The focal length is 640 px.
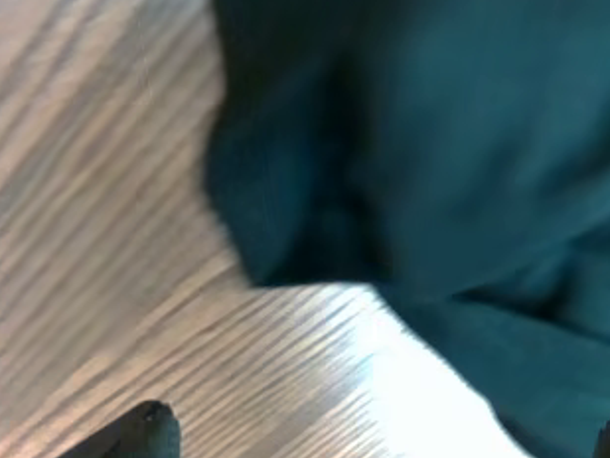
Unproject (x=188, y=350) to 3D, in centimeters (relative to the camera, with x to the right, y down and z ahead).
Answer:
(-4.4, 4.7, 25.8)

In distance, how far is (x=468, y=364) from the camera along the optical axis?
0.664 ft

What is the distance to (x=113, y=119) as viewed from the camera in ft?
0.73

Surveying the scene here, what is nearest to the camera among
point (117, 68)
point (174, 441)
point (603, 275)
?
point (174, 441)

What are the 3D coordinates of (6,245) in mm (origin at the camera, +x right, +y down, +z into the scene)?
(-102, 6, 238)

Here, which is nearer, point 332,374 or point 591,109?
point 591,109

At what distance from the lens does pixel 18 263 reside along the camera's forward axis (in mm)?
241

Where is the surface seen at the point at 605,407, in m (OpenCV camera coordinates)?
(0.097, 0.058, 0.197)

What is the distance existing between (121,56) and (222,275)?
0.278 feet

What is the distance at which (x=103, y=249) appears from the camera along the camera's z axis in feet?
0.79

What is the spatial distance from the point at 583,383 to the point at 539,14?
0.12m

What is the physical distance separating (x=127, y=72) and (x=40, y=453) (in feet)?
0.51

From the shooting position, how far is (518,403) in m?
0.20

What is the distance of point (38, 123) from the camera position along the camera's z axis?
222 mm

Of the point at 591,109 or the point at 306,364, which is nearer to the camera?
the point at 591,109

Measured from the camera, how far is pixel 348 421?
0.904 ft

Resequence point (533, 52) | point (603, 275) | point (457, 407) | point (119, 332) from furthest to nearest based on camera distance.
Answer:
point (457, 407), point (119, 332), point (603, 275), point (533, 52)

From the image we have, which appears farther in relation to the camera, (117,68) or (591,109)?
(117,68)

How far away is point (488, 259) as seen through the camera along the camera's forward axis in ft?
0.47

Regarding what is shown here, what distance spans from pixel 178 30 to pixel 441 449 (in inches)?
8.09

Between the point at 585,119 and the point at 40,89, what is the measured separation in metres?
0.17

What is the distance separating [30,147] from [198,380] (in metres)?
0.11

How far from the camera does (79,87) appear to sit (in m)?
0.22
